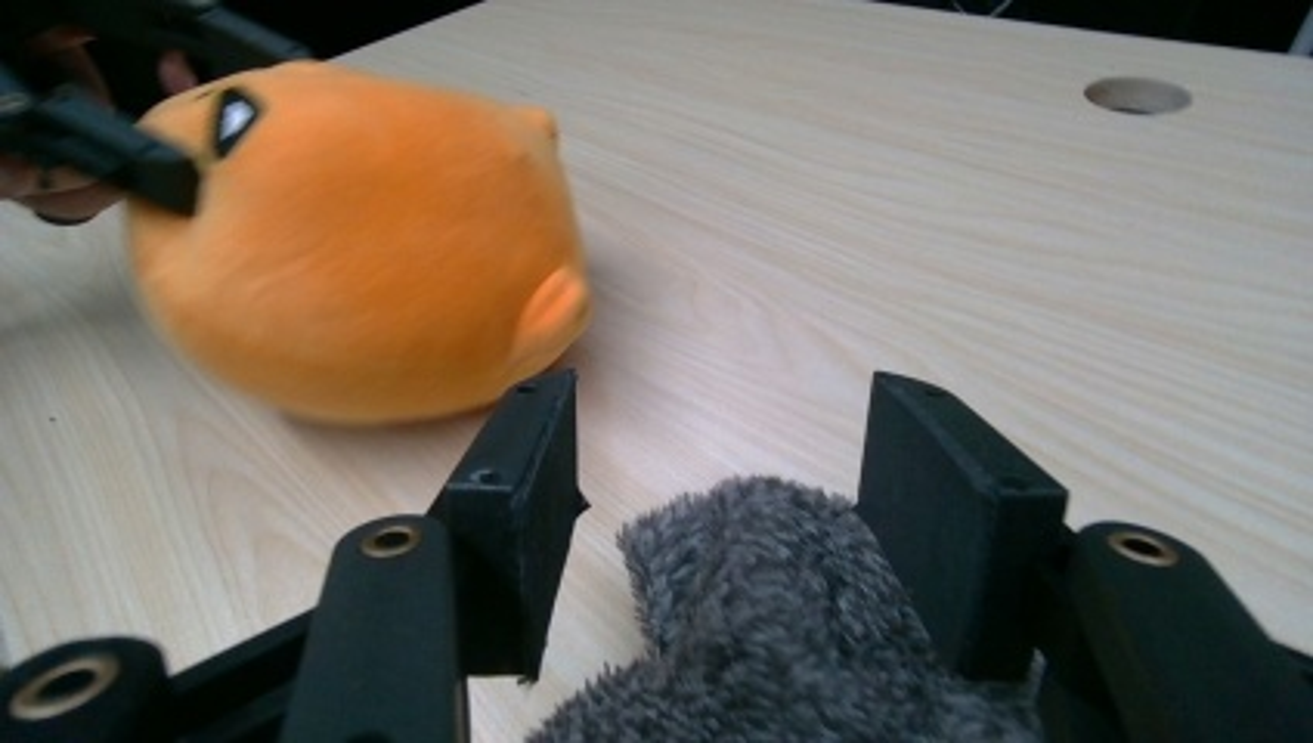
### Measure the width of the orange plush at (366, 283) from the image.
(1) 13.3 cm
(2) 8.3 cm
1

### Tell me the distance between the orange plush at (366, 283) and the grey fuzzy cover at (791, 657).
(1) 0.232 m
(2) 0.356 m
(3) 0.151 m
3

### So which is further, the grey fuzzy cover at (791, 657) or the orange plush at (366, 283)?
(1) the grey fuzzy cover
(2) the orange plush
2

